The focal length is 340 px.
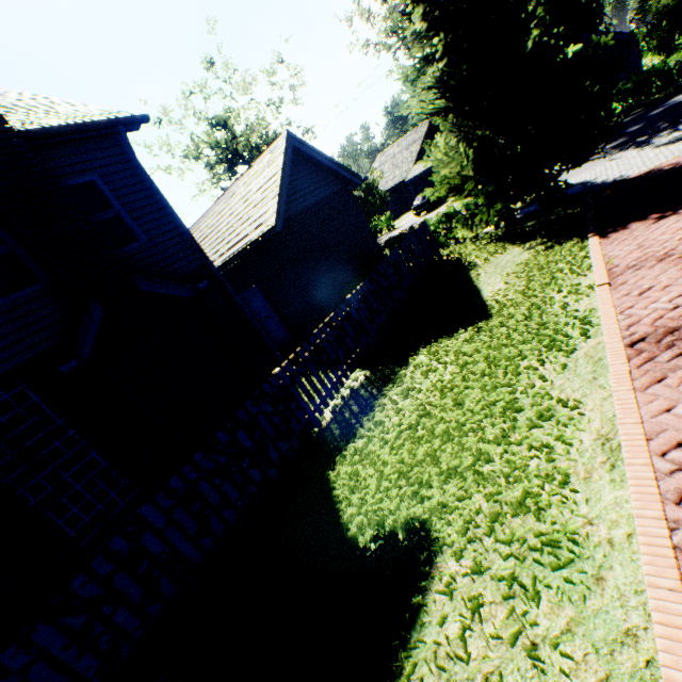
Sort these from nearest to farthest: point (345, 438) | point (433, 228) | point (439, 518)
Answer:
point (439, 518) < point (345, 438) < point (433, 228)

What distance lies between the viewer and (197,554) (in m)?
4.32

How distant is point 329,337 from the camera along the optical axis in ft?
22.6

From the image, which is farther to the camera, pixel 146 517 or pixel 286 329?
pixel 286 329

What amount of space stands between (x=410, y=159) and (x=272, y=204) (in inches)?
1453

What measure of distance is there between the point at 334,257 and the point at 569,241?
23.1 feet

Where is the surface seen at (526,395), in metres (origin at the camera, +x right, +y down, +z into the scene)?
(2.32, 0.68, 4.25)

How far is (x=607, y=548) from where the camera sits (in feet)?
8.50

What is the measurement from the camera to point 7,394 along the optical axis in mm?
5535

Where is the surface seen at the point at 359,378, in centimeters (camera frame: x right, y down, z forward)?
(40, 81, 726)

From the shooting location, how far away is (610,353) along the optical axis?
4176mm

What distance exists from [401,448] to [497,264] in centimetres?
733

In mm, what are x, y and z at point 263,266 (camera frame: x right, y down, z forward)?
(-2538, -2433, 11203)

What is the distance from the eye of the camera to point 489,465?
364 cm

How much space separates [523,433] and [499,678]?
7.11ft

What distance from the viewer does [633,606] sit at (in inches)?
89.0

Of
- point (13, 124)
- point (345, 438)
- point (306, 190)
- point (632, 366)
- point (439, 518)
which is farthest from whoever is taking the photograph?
point (306, 190)

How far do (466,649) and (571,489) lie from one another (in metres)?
1.55

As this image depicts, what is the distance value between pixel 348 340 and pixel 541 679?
5.66 meters

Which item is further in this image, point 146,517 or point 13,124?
point 13,124

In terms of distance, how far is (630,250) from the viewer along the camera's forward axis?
6375mm

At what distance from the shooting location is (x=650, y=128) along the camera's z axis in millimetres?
15672

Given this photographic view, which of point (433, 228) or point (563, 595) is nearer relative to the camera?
point (563, 595)
